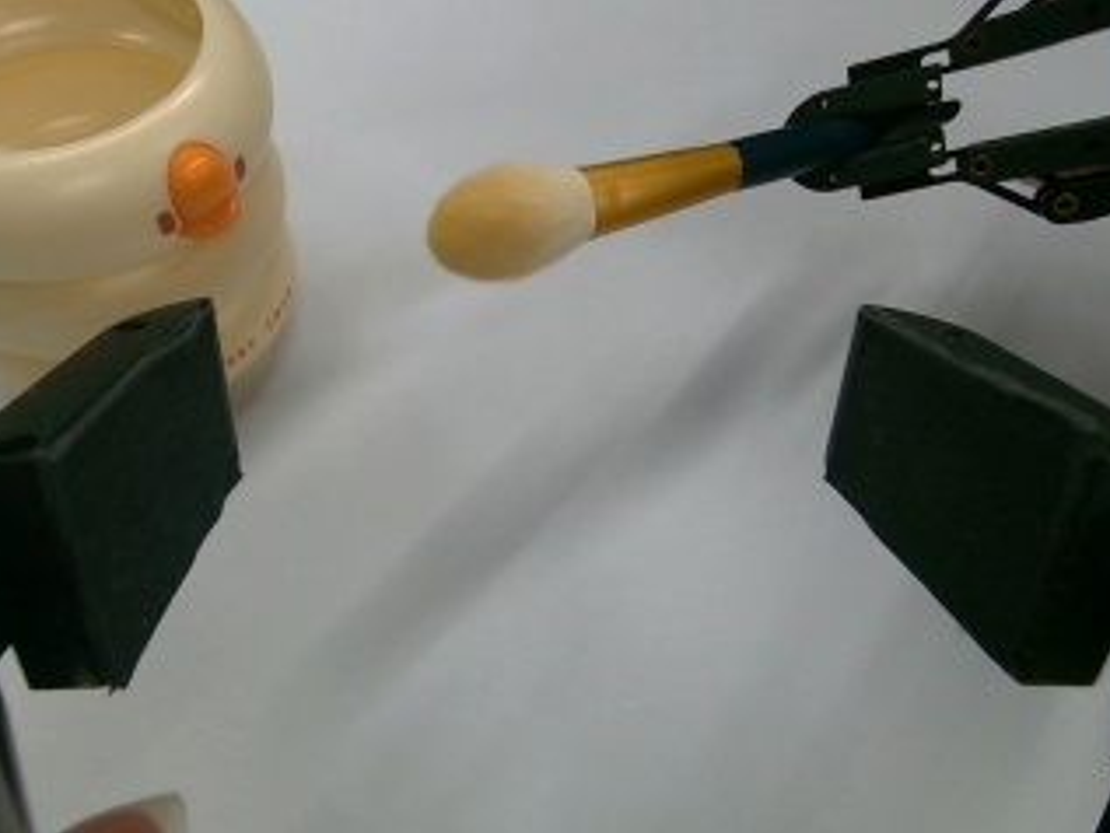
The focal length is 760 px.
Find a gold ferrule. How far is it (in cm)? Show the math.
Position in the image: (656, 183)
Edges: (659, 154), (670, 212)
Apparent size = sqrt((670 - 659)**2 + (212 - 154)**2) = 59 px
True size ~ 1.3 cm
Depth = focal length * true size / apparent size = 760 * 1.3 / 59 = 16.7 cm
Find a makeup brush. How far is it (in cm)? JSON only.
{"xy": [523, 211], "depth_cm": 14.9}
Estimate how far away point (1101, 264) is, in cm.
32.2
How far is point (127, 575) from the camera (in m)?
0.08
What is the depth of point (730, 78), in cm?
35.3
